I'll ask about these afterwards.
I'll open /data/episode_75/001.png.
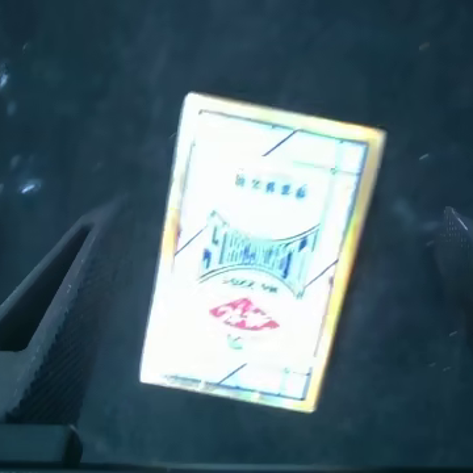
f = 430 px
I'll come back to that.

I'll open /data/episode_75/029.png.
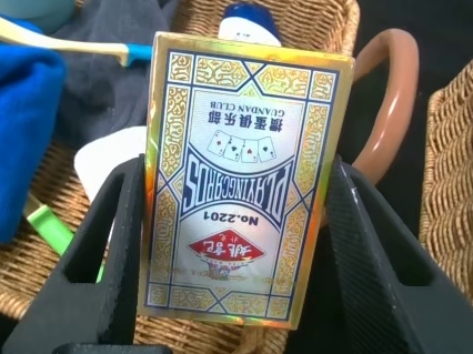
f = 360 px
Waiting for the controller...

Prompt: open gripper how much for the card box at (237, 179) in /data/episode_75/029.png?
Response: roughly 63 mm

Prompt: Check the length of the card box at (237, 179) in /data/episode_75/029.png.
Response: roughly 100 mm

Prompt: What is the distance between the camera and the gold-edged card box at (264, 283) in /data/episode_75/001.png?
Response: roughly 133 mm

